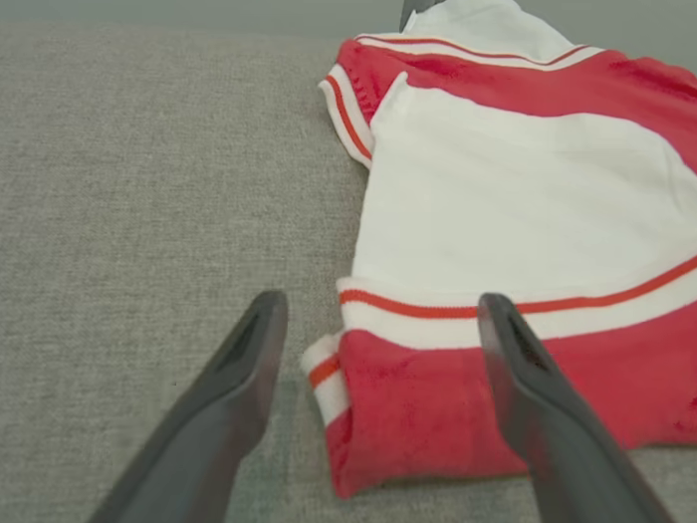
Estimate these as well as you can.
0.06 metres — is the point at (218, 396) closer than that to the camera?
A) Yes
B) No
B
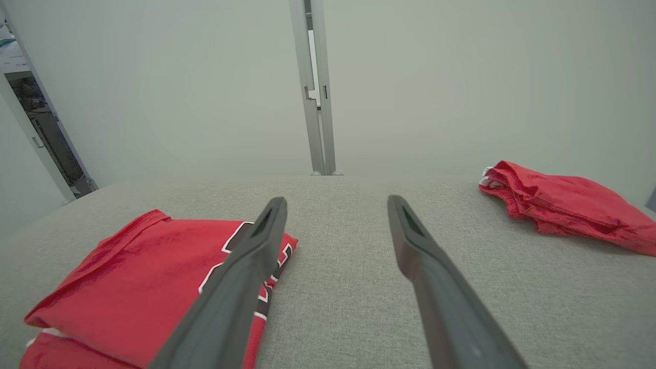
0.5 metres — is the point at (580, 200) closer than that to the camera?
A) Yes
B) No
A
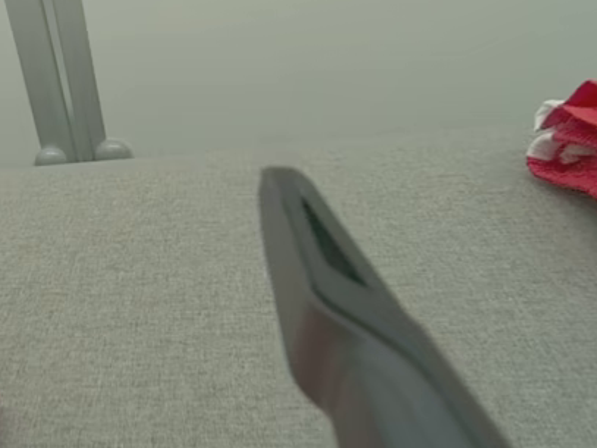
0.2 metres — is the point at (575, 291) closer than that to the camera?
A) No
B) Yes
A
